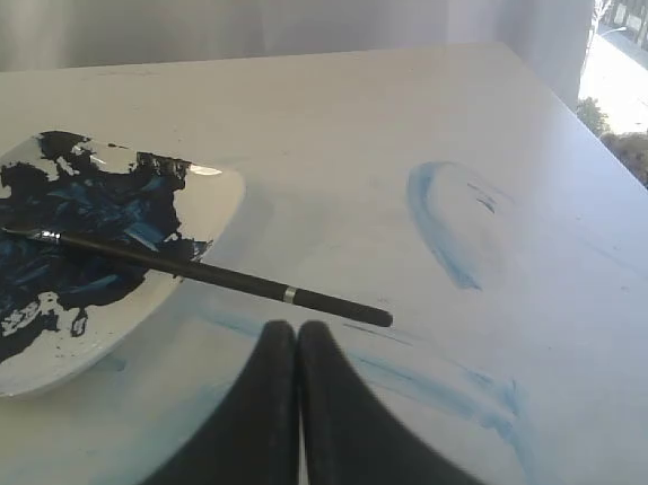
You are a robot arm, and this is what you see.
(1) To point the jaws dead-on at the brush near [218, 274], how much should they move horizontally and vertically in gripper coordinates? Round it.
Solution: Left: 4 centimeters, then down: 8 centimeters.
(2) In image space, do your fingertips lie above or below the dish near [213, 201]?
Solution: Below.
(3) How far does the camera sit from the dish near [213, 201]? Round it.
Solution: Approx. 43 centimeters.
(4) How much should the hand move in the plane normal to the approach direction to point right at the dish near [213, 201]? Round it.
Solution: Left: 5 centimeters, then down: 7 centimeters.
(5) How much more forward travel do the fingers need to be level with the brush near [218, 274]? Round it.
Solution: Approx. 20 centimeters.
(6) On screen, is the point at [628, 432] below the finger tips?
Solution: Yes.
